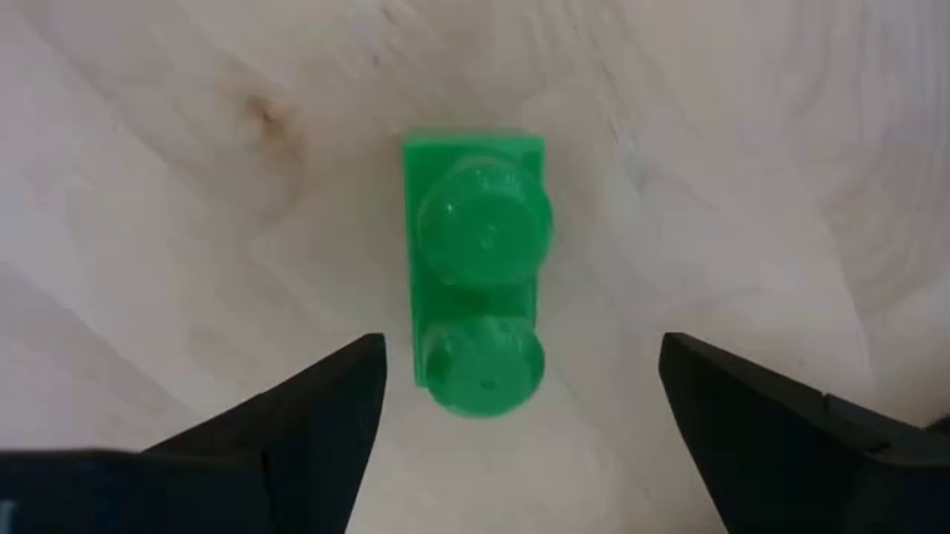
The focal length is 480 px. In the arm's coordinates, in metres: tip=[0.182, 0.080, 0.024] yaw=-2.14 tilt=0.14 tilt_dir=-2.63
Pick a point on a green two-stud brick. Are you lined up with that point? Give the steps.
Green two-stud brick: at (475, 267)
Going straight down, the gripper lands at: (523, 350)
Gap right in the image ≈ -0.012 m
Gap up in the image ≈ 0.023 m
Image right, in the arm's axes = (cos(yaw), sin(yaw)) = (cos(-2.14), sin(-2.14)) = (-0.539, -0.842)
Image up, in the arm's axes = (-sin(yaw), cos(yaw)) = (0.842, -0.539)
Move = gap right × image right + gap up × image up = -0.012 × (-0.539, -0.842) + 0.023 × (0.842, -0.539) = (0.026, -0.002) m
Goal = tip + move = (0.182, 0.080) + (0.026, -0.002) = (0.208, 0.078) m
Length of the move = √(0.026² + (-0.002)²) = 0.026 m
Lined up (within 0.02 m)? 0.026 ≥ 0.02, so no
